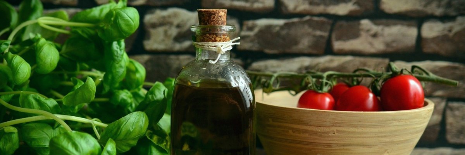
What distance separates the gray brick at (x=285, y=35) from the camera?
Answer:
roughly 71.8 centimeters
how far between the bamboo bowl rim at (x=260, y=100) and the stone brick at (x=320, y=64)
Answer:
roughly 16.4 centimeters
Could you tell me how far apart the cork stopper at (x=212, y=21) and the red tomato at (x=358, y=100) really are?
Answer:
roughly 17.3 centimeters
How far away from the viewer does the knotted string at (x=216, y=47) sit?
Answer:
roughly 51.6 centimeters
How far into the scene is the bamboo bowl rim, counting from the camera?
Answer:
roughly 58.8 centimeters
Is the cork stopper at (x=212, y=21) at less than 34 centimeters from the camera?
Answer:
no
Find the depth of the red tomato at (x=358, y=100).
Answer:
roughly 58.6 centimeters
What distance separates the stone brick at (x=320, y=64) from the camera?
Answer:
roughly 72.5 centimeters
